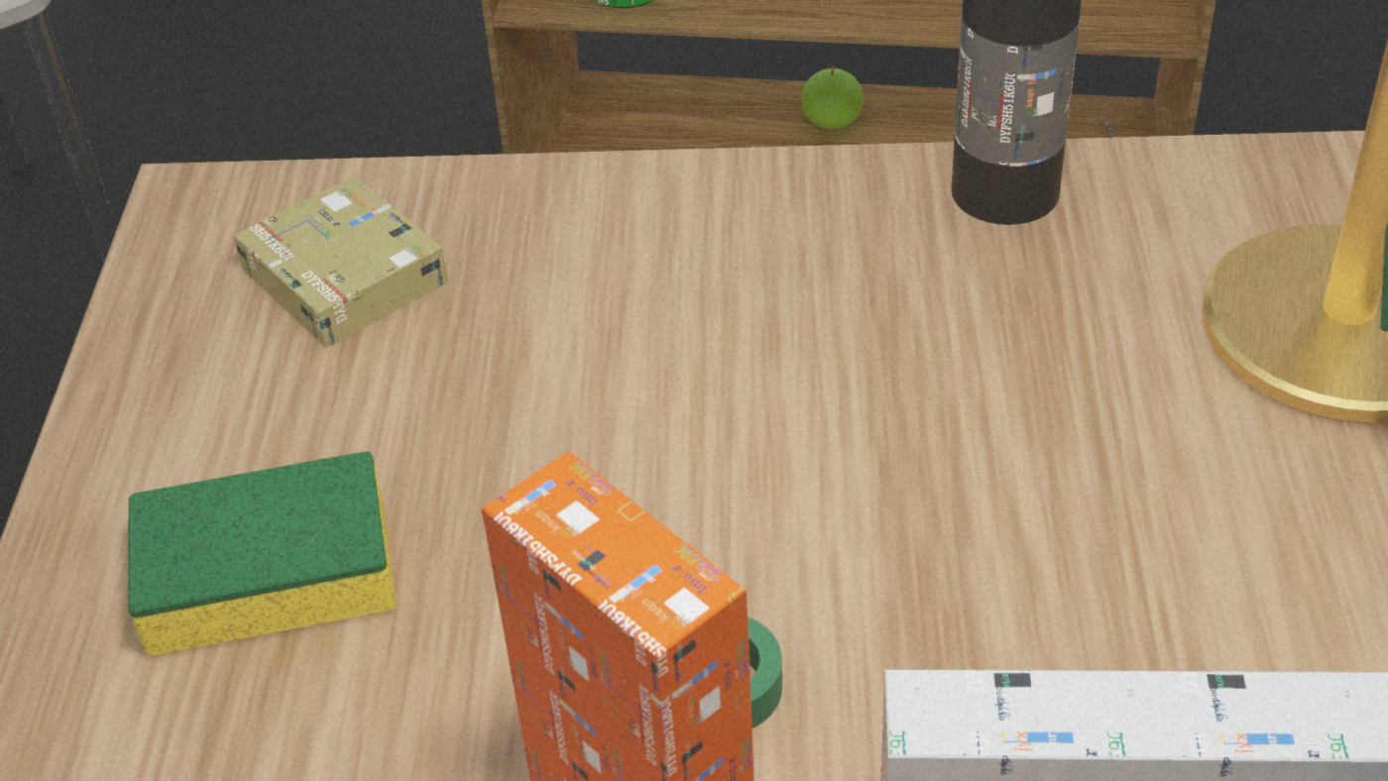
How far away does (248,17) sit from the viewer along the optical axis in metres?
2.87

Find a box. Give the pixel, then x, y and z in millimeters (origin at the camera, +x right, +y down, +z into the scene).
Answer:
[341, 260], at (-186, -69, 994)

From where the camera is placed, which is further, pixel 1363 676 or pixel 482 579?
pixel 482 579

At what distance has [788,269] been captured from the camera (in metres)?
1.01

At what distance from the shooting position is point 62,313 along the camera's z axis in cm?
238.5

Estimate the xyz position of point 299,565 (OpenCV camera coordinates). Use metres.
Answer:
(-0.173, 0.077, 0.829)

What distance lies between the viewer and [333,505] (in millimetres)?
854

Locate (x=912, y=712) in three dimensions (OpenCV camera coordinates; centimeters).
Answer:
(8.0, 11.8, 69.4)

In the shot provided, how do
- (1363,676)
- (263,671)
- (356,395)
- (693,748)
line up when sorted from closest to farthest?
(693,748) → (1363,676) → (263,671) → (356,395)

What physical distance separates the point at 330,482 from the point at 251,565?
5.7 centimetres

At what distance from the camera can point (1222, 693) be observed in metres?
0.69

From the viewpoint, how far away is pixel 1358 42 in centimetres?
269.0

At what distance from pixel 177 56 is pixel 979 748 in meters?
2.38

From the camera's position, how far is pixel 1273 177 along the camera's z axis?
1050mm

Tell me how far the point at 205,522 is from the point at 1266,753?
46.5cm

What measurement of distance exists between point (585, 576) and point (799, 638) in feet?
0.72

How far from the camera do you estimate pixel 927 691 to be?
70.0 centimetres

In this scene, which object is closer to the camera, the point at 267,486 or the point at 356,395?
the point at 267,486
